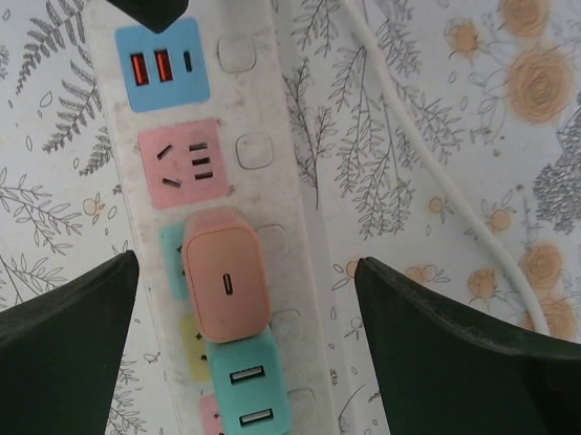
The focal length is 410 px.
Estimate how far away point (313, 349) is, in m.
0.199
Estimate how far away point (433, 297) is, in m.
0.102
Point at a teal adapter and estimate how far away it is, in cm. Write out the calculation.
Position in the image: (248, 392)
Edge pixels: (215, 395), (285, 381)
Size in pixels = sqrt((285 - 215)^2 + (395 - 381)^2) = 71 px
True size: about 2.6 cm
Distance from the camera = focal length * true size / size in pixels = 410 * 2.6 / 71 = 15.0 cm
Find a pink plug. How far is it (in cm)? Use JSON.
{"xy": [226, 288], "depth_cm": 14.5}
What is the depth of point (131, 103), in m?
0.171
